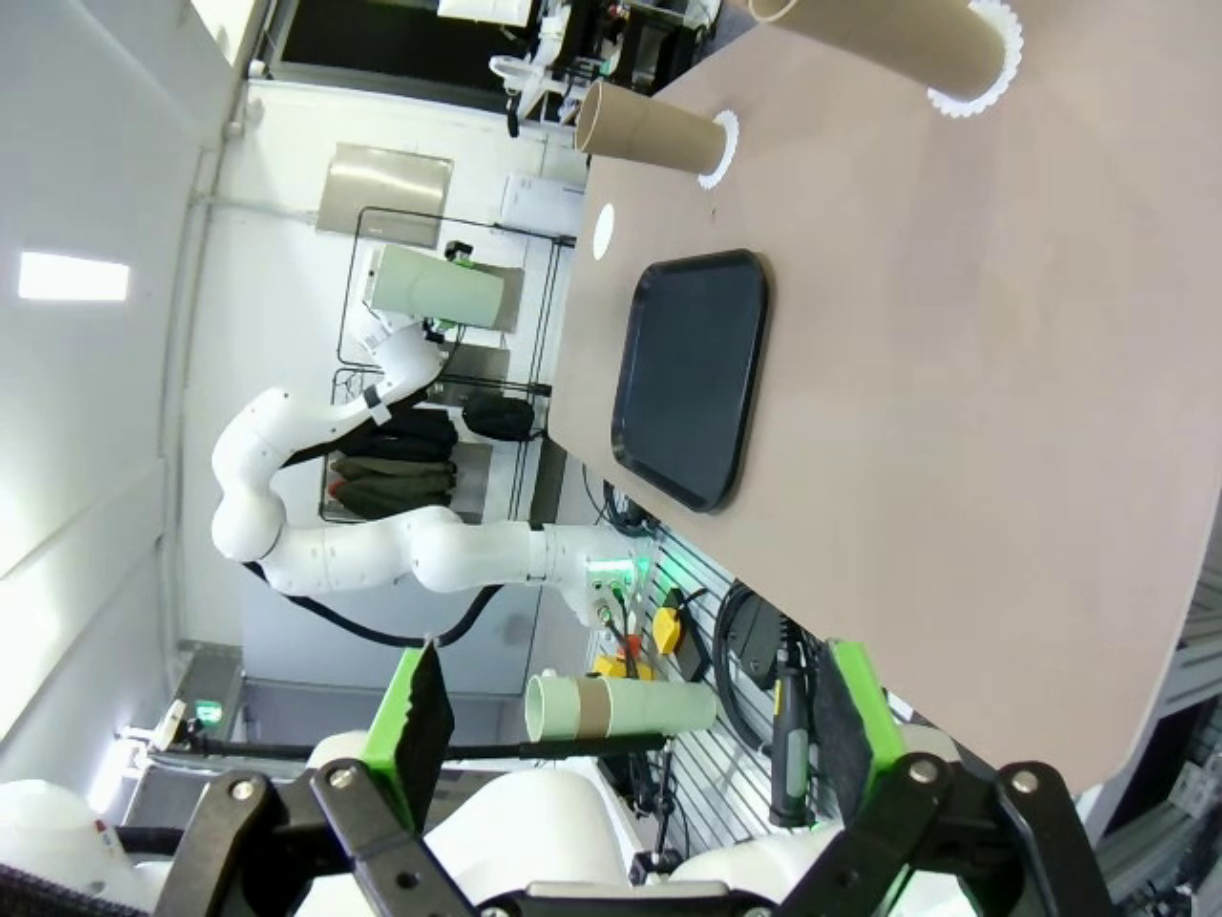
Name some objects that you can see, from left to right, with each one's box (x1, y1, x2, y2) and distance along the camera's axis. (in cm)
brown cardboard tube: [575, 678, 611, 737], 83.7 cm
brown cardboard tube: [577, 82, 726, 174], 66.0 cm
white round disc: [592, 203, 615, 260], 111.9 cm
black plastic tray: [611, 250, 769, 512], 74.5 cm
brown cardboard tube: [748, 0, 1004, 101], 33.1 cm

